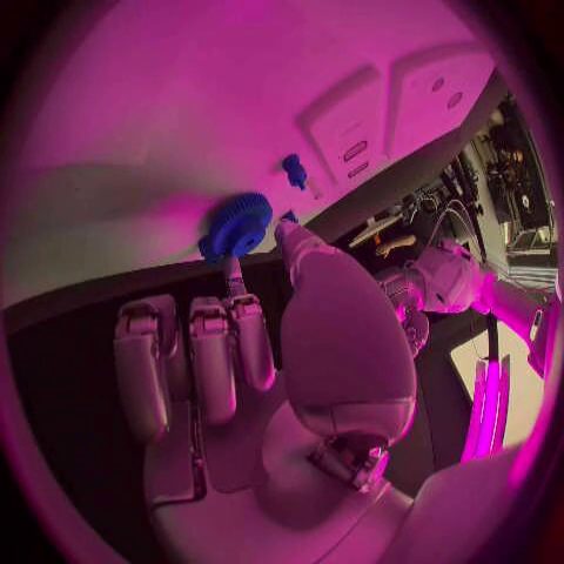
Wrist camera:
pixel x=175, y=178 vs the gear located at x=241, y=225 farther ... gear located at x=241, y=225
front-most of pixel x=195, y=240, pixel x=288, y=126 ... pixel x=288, y=126
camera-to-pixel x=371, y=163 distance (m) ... 0.14
